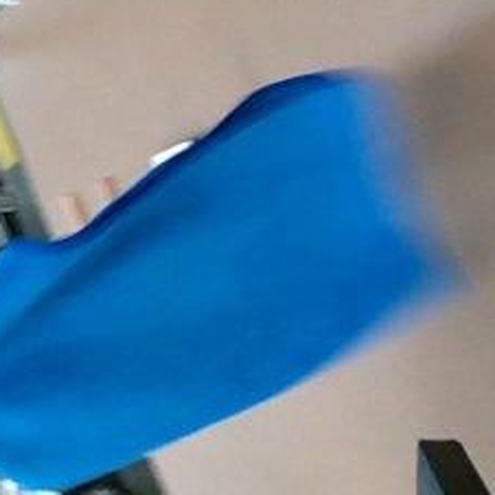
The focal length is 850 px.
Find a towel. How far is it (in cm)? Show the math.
Pixel: (174, 309)
Edges: (114, 201), (242, 410)
Size in pixels = sqrt((242 - 114)**2 + (410 - 201)**2) = 245 px
Actual size ~ 10.3 cm
Depth = focal length * actual size / size in pixels = 850 * 10.3 / 245 = 35.7 cm
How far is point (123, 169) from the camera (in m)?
1.028
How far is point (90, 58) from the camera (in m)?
1.000
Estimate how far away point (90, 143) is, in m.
1.090
